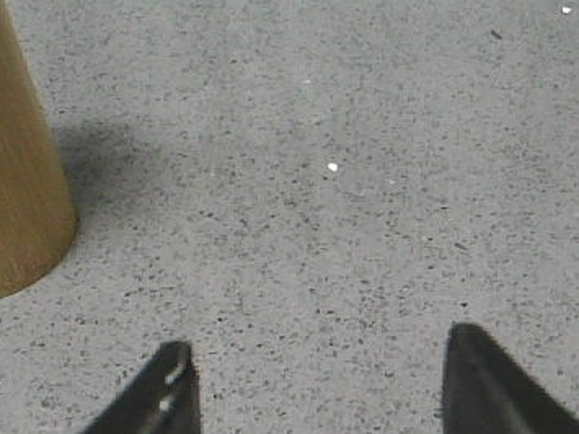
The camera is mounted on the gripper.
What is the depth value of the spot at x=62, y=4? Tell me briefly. Looks like 52.4 centimeters.
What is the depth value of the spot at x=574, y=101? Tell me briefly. Looks like 44.0 centimeters.
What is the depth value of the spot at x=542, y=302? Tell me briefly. Looks like 35.2 centimeters.
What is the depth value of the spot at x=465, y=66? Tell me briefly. Looks like 46.6 centimeters.
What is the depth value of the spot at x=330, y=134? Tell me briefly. Looks like 43.1 centimeters.
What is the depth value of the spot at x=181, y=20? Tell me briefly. Looks like 50.8 centimeters.
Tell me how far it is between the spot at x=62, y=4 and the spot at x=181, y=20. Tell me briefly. They're about 8.2 centimeters apart.
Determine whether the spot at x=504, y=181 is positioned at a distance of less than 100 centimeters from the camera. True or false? True.
